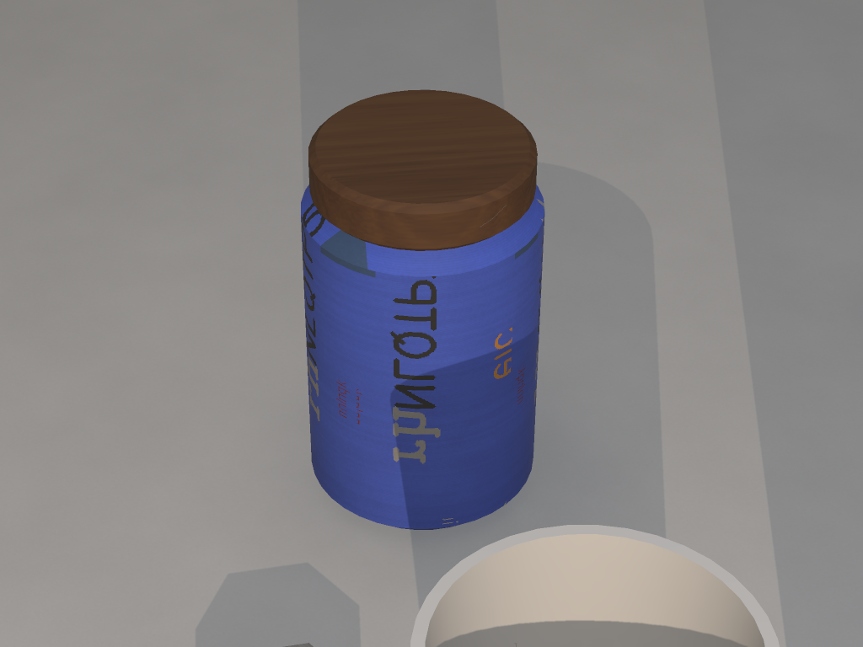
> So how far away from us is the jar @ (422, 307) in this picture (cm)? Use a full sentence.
Looking through the camera, the jar @ (422, 307) is about 52.3 centimetres away.
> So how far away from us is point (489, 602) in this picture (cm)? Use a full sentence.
Looking through the camera, point (489, 602) is about 42.7 centimetres away.
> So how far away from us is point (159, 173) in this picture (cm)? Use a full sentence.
Looking through the camera, point (159, 173) is about 73.5 centimetres away.
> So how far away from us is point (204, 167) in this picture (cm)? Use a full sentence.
Looking through the camera, point (204, 167) is about 73.9 centimetres away.
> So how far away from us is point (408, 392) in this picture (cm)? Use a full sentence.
Looking through the camera, point (408, 392) is about 54.1 centimetres away.
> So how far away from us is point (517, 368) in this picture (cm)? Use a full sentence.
Looking through the camera, point (517, 368) is about 55.3 centimetres away.
